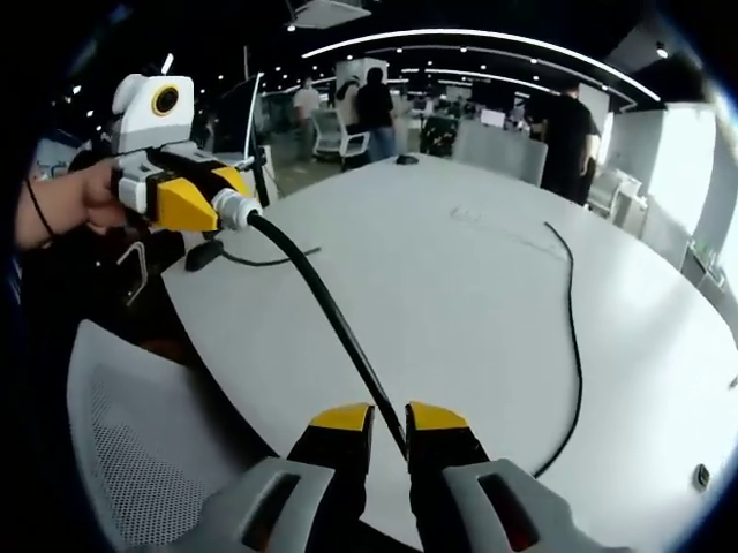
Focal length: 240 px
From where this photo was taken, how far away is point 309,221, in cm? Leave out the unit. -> 52.7
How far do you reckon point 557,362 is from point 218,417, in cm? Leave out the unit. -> 44.2
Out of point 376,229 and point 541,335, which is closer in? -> point 541,335
